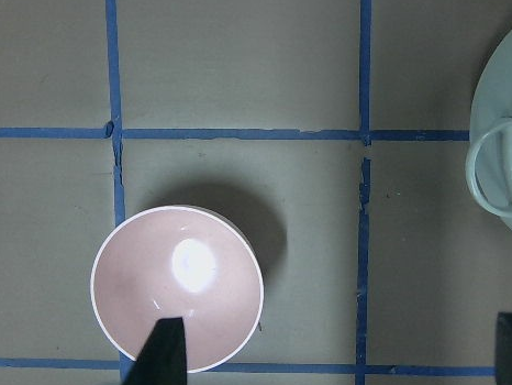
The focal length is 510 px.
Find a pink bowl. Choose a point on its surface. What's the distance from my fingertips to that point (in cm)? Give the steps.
Where the fingertips would meet: at (336, 329), depth: about 16.0 cm
Pink bowl: at (174, 260), depth: about 49.8 cm
Ahead = object depth - fingertip depth = 49.8 - 16.0 = 33.8 cm
Right of the fingertips: about -13.3 cm
Down from the fingertips: about 5.4 cm
Straight-line distance = sqrt(ahead^2 + right^2 + down^2) = sqrt(33.8^2 + (-13.3)^2 + 5.4^2) = 36.7 cm
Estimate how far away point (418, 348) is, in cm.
51.1
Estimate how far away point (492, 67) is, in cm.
43.3
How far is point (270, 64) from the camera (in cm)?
48.2
